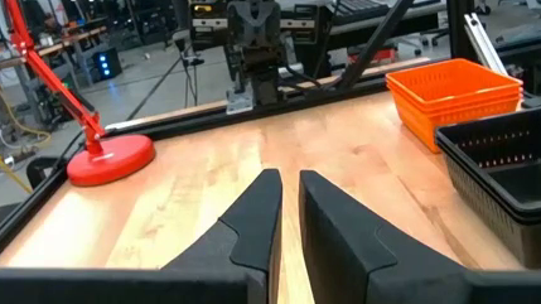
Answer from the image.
Operator: Is the orange basket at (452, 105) still farther away than 10 inches along the line the tool tip is pointing?
Robot: yes
Operator: quick check: the orange basket left or right of the tool tip
Robot: right
